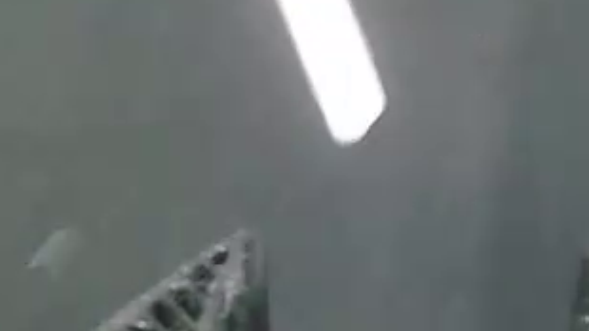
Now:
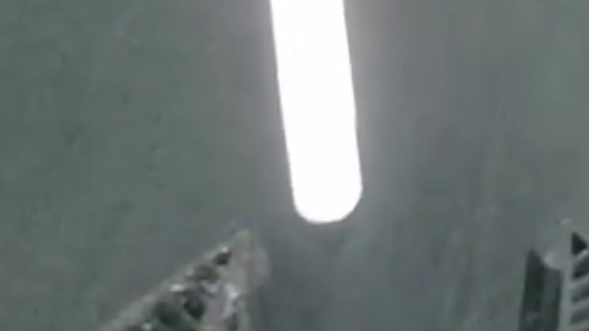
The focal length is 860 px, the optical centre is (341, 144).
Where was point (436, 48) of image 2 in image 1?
out of view
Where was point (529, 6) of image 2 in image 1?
out of view
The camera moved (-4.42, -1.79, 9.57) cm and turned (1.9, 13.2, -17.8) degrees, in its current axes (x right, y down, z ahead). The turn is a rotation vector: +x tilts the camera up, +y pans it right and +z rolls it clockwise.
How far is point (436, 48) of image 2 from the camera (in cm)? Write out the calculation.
Same point in image 1: out of view, so can't triangulate
Depth by eye ≈ 17.4 cm
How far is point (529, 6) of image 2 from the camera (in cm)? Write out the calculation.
Same point in image 1: out of view, so can't triangulate
Depth by eye ≈ 18.7 cm
